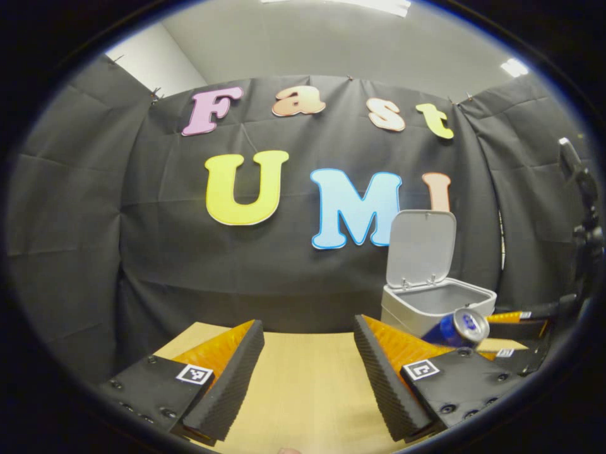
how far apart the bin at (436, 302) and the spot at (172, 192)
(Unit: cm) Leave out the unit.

103.2

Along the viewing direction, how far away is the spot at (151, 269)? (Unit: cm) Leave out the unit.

67.5

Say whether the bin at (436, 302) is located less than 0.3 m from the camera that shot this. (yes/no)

no

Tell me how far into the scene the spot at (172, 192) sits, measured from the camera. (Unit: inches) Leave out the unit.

27.7

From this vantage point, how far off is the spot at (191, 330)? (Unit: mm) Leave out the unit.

612

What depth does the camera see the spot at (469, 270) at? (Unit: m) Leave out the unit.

0.661

